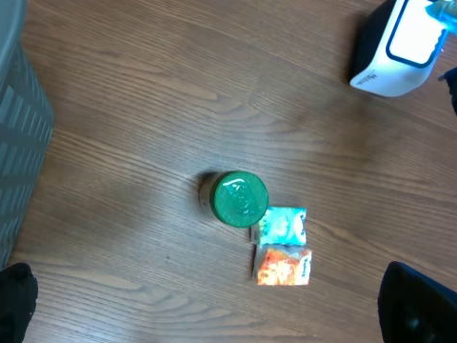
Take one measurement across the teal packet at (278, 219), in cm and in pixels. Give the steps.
Actual size ≈ 4.8 cm
Opposite edges: (278, 242), (279, 206)
Apparent size = √((279 − 278)² + (242 − 206)²) = 36 px
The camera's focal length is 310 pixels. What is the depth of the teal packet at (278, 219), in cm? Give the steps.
Distance from the camera = focal length × actual size / apparent size = 310 × 4.8 / 36 = 41.3 cm
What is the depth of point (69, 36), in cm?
41.2
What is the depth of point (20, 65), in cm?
21.2
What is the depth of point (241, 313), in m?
0.436
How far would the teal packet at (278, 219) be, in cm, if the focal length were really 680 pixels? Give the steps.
Distance from the camera = focal length × actual size / apparent size = 680 × 4.8 / 36 = 90.7 cm
